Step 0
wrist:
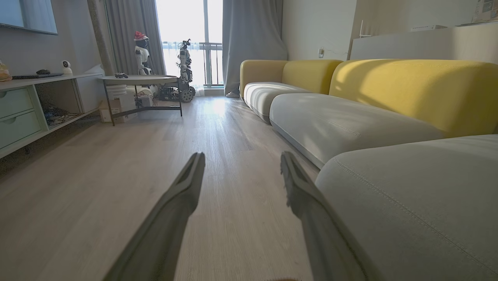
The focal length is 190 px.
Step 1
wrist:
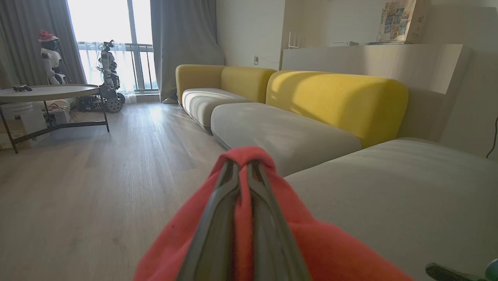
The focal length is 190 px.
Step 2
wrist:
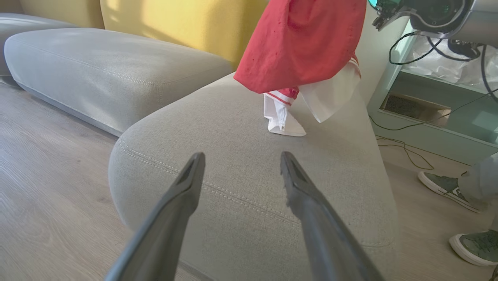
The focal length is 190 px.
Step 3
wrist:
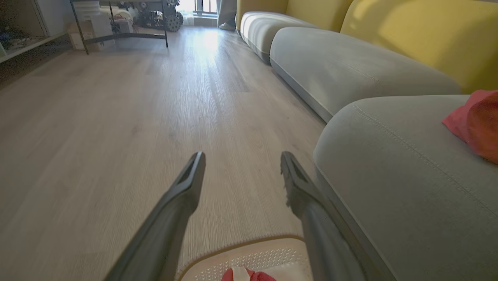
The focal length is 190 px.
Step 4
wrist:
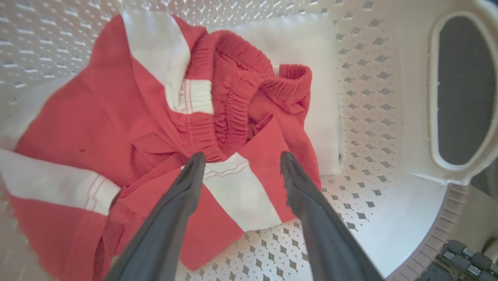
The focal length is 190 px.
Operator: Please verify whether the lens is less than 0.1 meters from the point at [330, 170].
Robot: no
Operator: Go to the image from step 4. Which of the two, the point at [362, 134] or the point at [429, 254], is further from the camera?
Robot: the point at [362, 134]
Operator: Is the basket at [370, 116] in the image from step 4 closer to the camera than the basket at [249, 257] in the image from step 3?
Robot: yes
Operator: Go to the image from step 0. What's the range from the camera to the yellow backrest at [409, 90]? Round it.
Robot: 1.1 meters
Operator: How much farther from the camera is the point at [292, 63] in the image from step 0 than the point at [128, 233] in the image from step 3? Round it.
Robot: 2.2 meters
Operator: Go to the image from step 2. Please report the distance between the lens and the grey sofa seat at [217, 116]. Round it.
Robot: 0.4 meters
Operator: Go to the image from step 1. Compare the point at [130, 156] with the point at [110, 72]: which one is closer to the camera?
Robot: the point at [130, 156]
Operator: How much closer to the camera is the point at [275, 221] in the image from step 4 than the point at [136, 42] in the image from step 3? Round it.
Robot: 1.8 meters
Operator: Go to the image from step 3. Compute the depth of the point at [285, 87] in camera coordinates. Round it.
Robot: 1.4 meters
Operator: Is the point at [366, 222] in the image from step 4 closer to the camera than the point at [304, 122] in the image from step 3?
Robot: yes
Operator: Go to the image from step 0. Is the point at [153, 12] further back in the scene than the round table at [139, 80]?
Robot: yes
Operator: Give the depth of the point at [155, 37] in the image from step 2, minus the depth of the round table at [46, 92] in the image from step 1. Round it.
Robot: -0.4 meters
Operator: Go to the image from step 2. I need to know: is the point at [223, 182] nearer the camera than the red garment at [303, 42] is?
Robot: no
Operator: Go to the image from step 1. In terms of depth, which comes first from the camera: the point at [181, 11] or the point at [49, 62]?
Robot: the point at [49, 62]
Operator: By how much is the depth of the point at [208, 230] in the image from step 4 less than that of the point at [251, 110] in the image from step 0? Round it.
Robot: 2.4 meters
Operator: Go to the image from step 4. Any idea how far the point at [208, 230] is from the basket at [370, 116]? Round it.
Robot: 0.2 meters
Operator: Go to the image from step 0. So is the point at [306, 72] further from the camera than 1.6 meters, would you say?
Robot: yes
